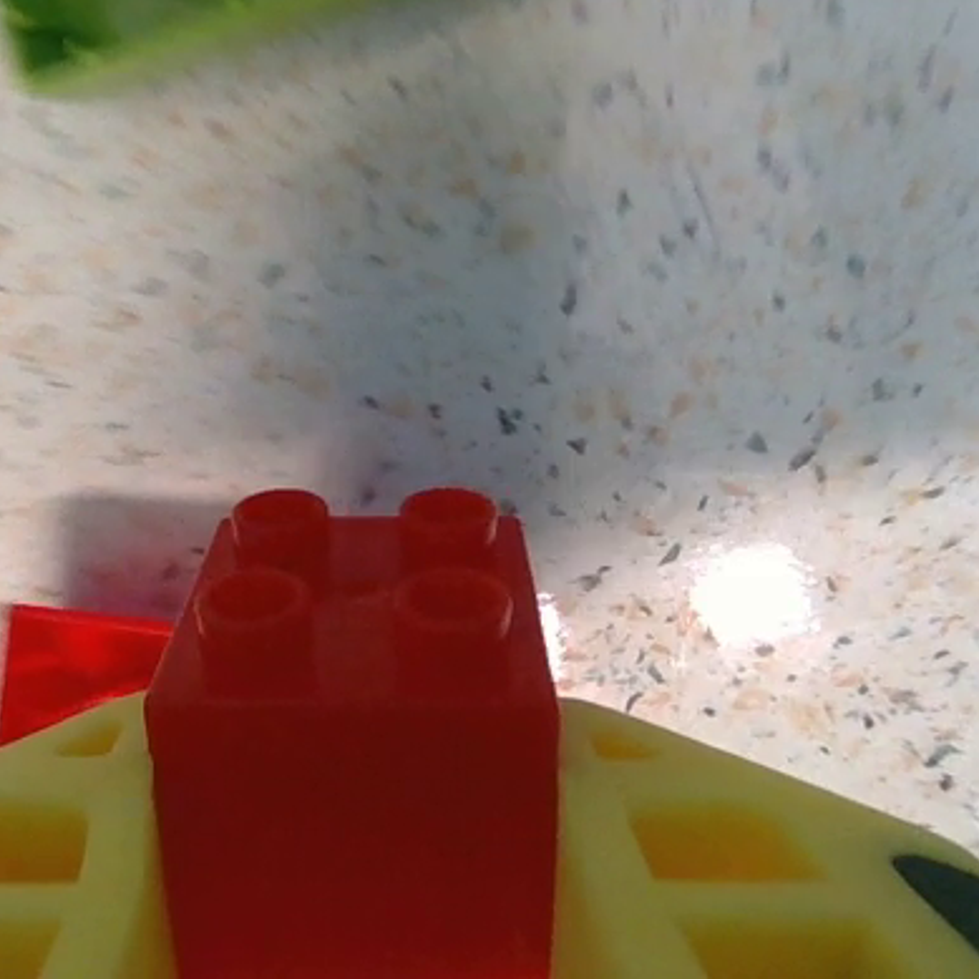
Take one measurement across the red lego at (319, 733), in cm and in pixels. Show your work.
True size ≈ 2.8 cm
Edges: (149, 733), (557, 733)
Size in the image = 557 - 149 = 408 px
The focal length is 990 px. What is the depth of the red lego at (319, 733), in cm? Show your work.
Depth = focal length × true size / size in the image = 990 × 2.8 / 408 = 6.8 cm
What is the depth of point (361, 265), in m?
0.122
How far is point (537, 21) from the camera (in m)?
0.113
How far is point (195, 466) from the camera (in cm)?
13.0
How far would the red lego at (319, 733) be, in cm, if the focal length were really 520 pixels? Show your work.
Depth = focal length × true size / size in the image = 520 × 2.8 / 408 = 3.6 cm
